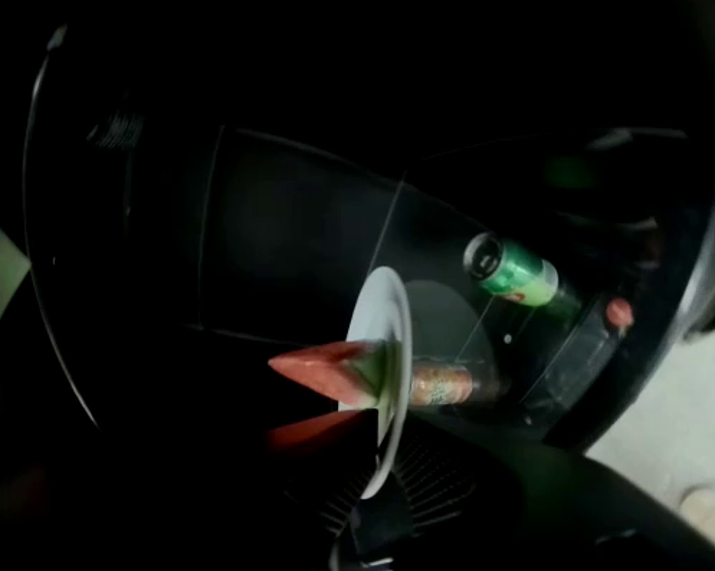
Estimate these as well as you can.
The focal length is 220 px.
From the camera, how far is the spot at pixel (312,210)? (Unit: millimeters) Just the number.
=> 265
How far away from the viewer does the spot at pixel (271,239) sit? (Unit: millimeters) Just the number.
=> 272
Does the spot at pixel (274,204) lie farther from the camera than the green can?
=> yes
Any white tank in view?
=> no
